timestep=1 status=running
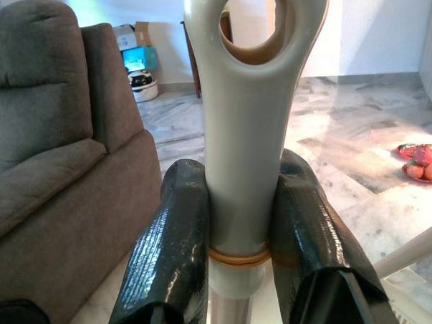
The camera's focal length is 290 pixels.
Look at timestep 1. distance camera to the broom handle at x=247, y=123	66 mm
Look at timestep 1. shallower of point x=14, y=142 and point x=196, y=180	point x=196, y=180
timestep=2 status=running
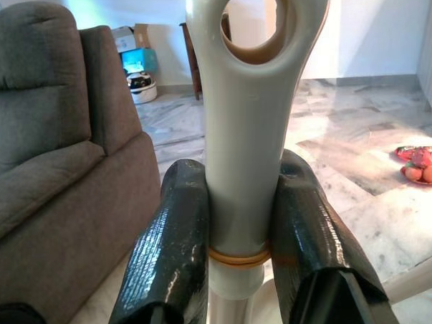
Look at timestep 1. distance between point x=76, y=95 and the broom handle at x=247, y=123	878 mm
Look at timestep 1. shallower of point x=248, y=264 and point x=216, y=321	point x=248, y=264
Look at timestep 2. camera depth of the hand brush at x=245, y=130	68 mm
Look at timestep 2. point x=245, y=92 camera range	63 mm
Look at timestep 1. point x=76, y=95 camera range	825 mm
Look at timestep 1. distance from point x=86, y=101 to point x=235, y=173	886 mm
